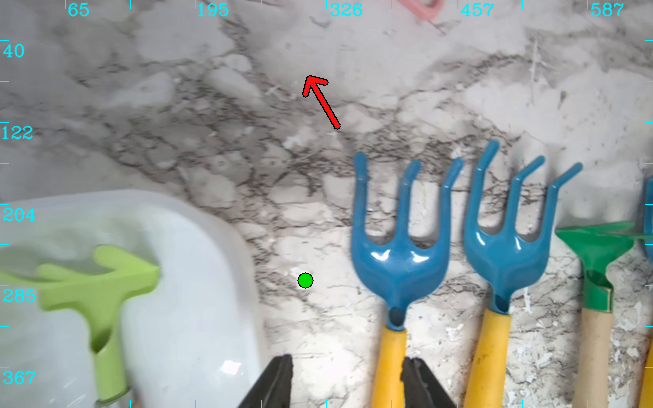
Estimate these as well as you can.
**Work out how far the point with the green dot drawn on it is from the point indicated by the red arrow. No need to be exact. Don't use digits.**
Thirteen centimetres.

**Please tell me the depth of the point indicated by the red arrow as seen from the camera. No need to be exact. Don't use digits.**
Nineteen centimetres.

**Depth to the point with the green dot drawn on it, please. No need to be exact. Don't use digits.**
Nineteen centimetres.

